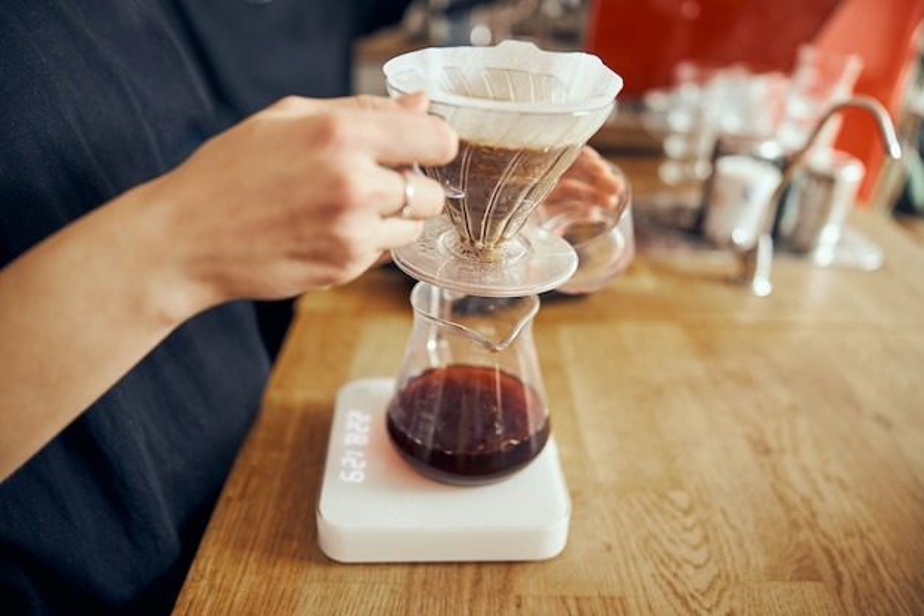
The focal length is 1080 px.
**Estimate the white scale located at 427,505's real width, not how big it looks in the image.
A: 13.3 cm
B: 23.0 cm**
A

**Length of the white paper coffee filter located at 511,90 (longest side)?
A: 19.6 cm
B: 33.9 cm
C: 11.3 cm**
C

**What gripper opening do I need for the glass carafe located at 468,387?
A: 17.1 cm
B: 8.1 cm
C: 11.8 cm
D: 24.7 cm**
B

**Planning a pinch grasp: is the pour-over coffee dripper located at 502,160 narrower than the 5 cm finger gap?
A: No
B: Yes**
A

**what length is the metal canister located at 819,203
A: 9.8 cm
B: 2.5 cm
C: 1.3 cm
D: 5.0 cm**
A

